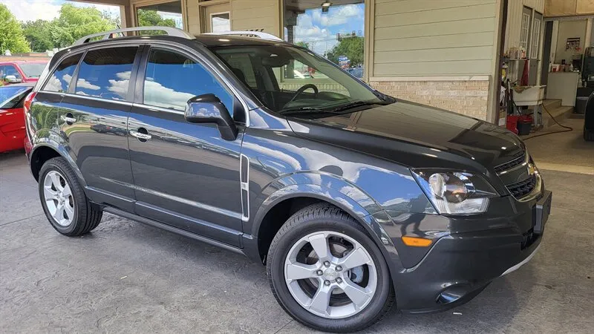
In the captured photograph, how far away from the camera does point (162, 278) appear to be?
3.33m

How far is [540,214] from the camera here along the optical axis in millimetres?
2525

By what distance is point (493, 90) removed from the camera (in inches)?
254

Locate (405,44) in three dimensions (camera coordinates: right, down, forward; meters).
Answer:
(1.68, -1.90, 7.06)

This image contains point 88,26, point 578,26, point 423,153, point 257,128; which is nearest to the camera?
point 423,153

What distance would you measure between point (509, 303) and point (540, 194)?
734 millimetres

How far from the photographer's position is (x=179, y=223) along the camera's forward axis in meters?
3.24

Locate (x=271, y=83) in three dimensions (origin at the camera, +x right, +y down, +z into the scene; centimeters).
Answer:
(-19, -62, 342)

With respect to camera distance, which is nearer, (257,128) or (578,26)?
(257,128)

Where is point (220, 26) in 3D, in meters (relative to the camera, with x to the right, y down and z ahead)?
(-1.64, -3.03, 9.84)

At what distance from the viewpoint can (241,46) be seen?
343cm

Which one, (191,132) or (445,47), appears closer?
(191,132)

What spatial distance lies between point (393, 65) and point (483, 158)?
5161mm

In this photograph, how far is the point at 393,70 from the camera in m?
7.30

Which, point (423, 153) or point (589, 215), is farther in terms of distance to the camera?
point (589, 215)

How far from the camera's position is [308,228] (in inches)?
100

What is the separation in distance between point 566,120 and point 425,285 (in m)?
11.2

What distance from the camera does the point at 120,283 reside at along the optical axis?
3273mm

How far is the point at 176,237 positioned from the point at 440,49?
4772 mm

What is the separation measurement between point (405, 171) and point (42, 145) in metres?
3.36

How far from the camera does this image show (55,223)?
424cm

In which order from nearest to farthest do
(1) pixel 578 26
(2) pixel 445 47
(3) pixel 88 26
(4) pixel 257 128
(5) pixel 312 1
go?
(4) pixel 257 128 < (2) pixel 445 47 < (5) pixel 312 1 < (1) pixel 578 26 < (3) pixel 88 26

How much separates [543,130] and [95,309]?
9.72 metres
